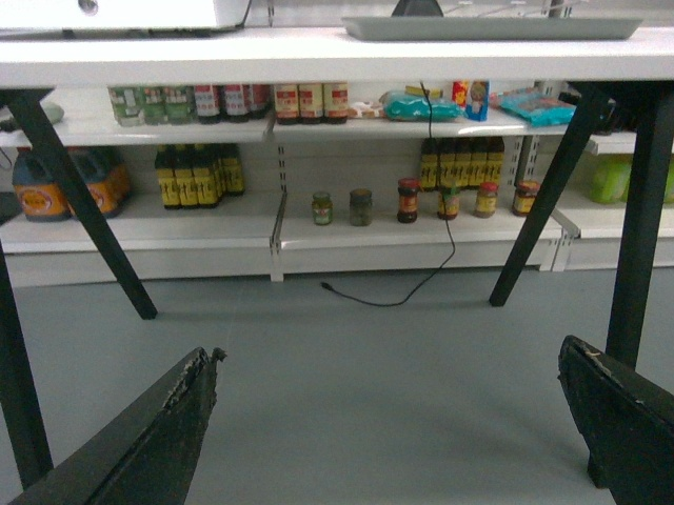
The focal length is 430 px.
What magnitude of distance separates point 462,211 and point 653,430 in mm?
1428

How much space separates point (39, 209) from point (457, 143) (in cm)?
144.1

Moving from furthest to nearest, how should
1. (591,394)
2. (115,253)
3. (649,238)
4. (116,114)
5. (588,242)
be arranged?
(588,242)
(116,114)
(115,253)
(649,238)
(591,394)

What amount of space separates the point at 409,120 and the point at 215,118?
57.0 centimetres

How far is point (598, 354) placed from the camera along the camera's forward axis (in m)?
0.090

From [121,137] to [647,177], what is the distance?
120.9cm

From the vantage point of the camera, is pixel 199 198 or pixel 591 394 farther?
pixel 199 198

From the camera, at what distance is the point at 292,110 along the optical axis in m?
1.206

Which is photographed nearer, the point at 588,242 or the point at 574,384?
the point at 574,384

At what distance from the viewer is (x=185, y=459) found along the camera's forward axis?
0.086 meters

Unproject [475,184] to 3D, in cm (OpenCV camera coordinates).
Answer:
(49.9, -29.2, 161.2)

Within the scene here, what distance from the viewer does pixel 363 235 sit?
1329mm

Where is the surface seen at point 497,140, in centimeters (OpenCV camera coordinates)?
(56.5, -44.6, 155.9)

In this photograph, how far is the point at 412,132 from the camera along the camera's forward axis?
117.4cm

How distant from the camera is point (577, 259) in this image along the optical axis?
142.1 centimetres

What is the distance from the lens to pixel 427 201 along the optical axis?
153.2 centimetres

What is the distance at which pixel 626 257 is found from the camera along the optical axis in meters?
0.695
